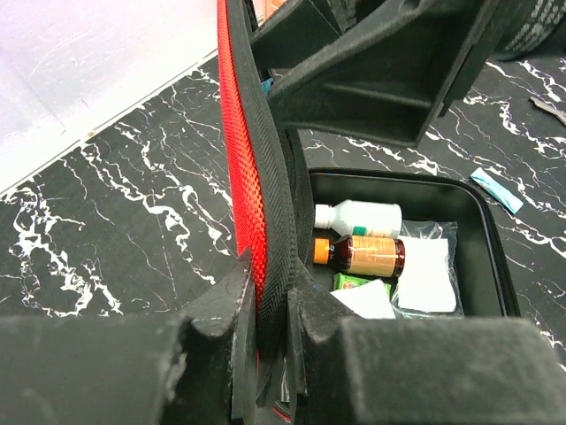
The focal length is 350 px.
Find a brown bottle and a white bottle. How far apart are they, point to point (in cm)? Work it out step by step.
Brown bottle: at (355, 254), depth ≈ 38.0 cm
White bottle: at (352, 217), depth ≈ 40.5 cm
Offset in the image plane ≈ 4.1 cm
Depth offset = 40.5 - 38.0 = 2.5 cm
Distance = sqrt(offset in the image plane^2 + depth offset^2) = sqrt(4.1^2 + 2.5^2) = 4.8 cm
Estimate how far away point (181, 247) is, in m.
0.440
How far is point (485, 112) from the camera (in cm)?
53.5
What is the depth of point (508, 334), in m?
0.033
